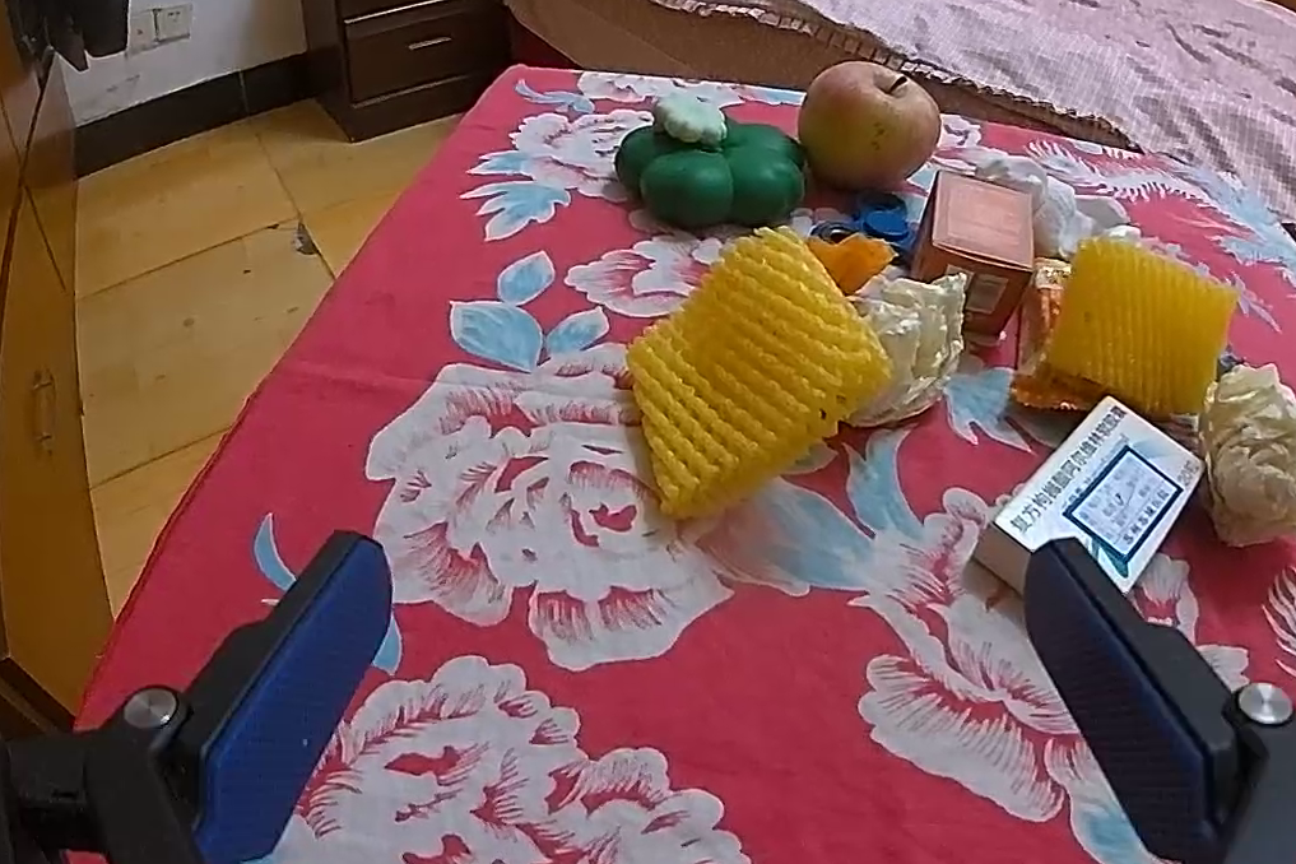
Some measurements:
[request] Which way should the apple slide to get closer to the centre of the photo, right or left? Format: JSON
[reply] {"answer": "left"}
[request] Does a leftward nudge carry the apple away from the centre or toward the centre of the image? Format: JSON
[reply] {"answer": "toward the centre"}
